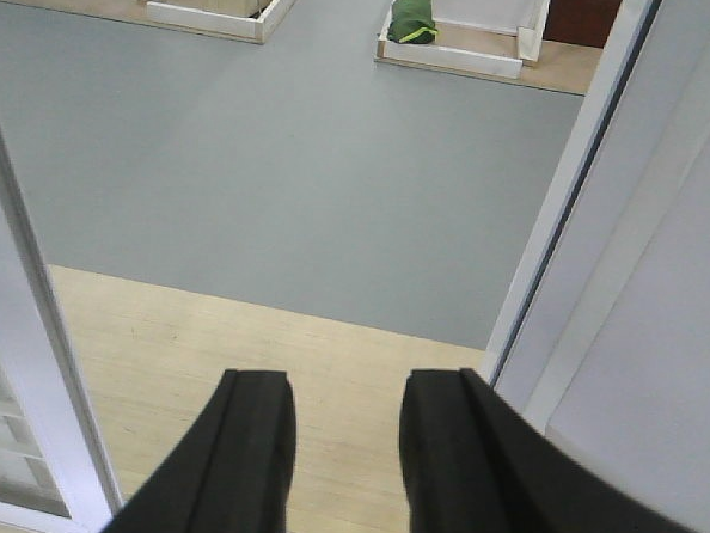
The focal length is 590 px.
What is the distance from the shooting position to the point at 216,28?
2584 mm

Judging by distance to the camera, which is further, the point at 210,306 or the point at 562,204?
the point at 210,306

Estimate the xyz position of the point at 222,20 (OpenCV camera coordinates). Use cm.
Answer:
(-57.6, -107.2, 256.1)

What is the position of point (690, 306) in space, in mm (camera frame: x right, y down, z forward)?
(258, 31, 463)

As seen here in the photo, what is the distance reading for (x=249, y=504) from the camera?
3.08 inches

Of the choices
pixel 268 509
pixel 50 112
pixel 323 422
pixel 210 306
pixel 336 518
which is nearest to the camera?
pixel 268 509

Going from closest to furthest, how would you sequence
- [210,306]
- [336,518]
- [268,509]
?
[268,509] → [336,518] → [210,306]

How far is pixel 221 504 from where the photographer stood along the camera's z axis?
7.8 centimetres

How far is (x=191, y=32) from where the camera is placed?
8.504ft

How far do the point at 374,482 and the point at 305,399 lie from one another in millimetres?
225

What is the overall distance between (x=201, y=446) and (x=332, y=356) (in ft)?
4.179

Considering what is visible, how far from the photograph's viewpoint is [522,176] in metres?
1.978

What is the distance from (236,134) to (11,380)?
1429mm

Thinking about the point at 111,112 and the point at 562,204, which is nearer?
the point at 562,204

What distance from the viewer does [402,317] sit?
146.9 centimetres

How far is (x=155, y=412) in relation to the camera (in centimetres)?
120.1

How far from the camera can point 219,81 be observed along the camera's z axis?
2288 mm

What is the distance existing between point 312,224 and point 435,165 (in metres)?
0.528

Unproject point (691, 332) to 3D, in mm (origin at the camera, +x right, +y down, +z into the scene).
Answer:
(268, 53, 481)

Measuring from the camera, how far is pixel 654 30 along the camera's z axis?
33.5 cm

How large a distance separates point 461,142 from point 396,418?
118.1 cm

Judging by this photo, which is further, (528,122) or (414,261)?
(528,122)

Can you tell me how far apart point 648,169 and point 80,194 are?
165.5 cm
